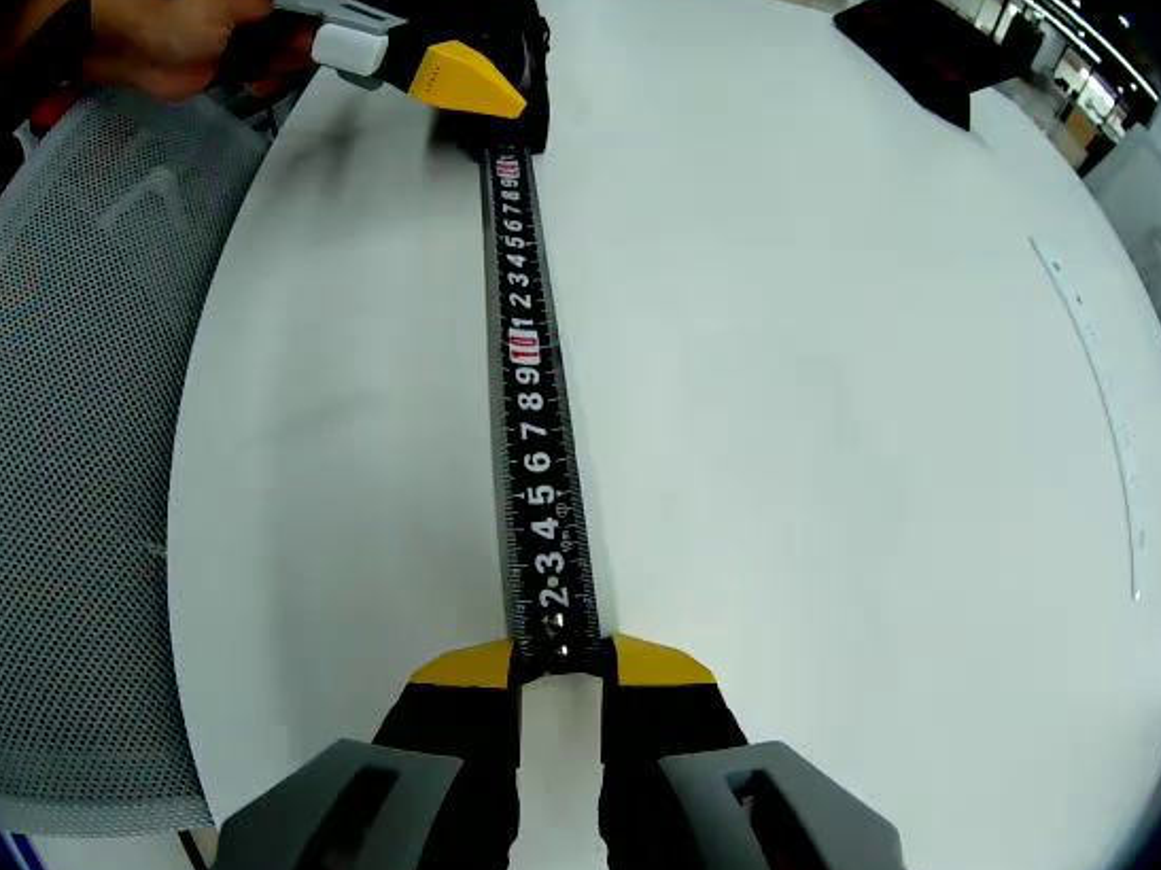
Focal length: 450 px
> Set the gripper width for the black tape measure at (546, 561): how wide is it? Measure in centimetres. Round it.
2 cm
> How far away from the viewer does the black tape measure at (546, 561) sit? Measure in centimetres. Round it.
11 cm
